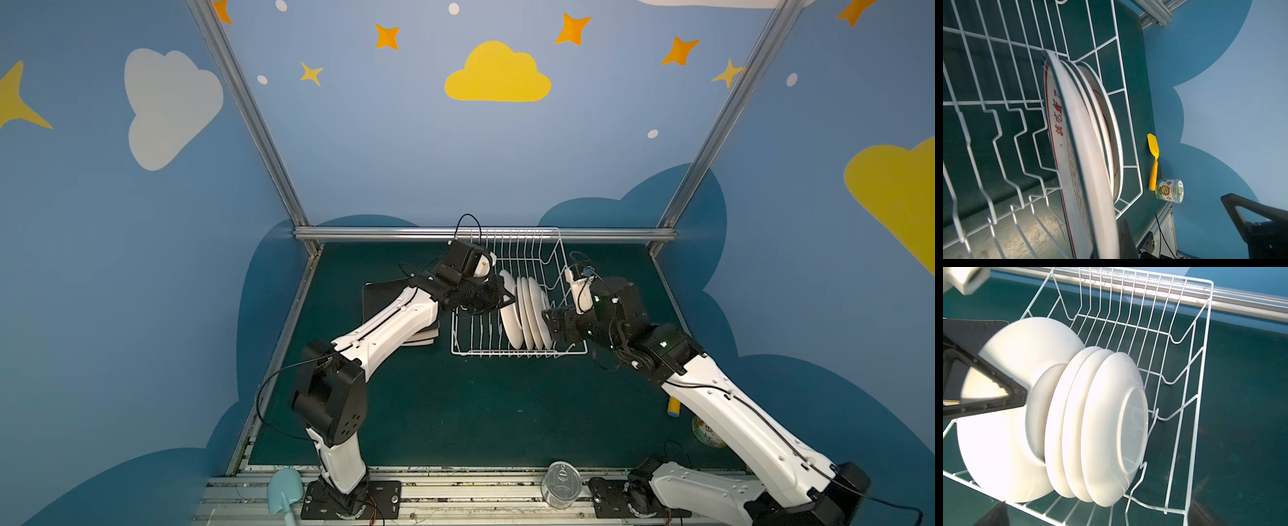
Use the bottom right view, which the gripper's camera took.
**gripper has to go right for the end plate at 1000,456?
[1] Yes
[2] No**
2

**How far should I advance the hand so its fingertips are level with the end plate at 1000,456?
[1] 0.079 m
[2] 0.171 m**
1

